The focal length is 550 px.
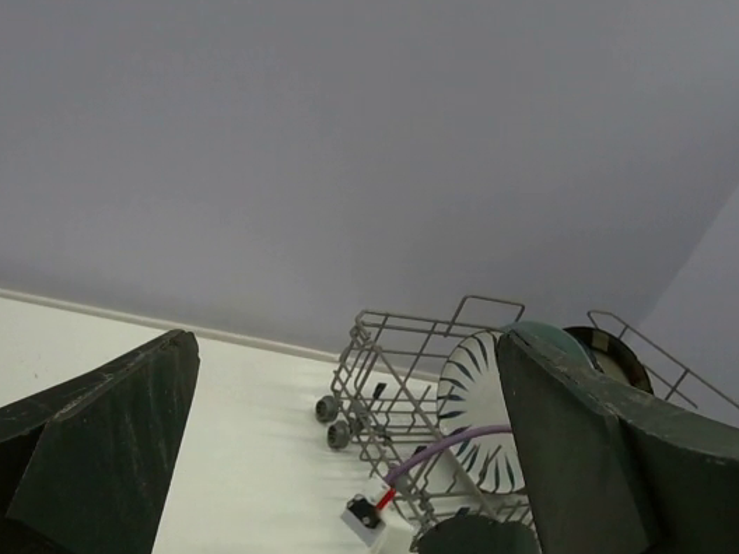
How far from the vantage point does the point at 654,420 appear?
0.083m

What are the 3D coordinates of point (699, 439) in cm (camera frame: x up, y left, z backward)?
(-2.2, -4.5, -7.4)

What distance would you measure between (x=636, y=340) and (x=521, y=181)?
450 millimetres

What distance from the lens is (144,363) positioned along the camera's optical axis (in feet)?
0.386

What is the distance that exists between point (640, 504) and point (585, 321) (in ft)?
3.314

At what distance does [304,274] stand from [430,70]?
33.5 centimetres

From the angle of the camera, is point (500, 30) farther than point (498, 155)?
No

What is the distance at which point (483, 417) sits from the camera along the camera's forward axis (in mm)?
701

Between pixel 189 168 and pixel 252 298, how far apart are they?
0.215m

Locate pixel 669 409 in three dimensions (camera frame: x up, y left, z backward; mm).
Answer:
(-22, -50, -90)

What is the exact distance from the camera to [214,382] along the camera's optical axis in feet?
2.338

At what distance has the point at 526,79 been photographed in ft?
2.461

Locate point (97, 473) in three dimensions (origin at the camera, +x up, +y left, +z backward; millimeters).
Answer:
(-35, 48, -96)

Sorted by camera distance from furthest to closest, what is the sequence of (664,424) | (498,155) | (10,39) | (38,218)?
1. (498,155)
2. (38,218)
3. (10,39)
4. (664,424)

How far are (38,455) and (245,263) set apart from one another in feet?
2.353

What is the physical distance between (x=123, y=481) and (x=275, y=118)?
638 millimetres

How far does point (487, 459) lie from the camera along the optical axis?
0.686m

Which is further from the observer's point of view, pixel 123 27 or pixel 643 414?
pixel 123 27

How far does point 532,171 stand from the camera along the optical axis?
0.826 m

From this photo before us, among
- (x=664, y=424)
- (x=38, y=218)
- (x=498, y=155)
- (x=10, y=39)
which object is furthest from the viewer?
(x=498, y=155)

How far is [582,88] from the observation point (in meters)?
0.778

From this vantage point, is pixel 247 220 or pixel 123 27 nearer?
pixel 123 27

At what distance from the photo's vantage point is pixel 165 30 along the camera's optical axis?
2.014ft
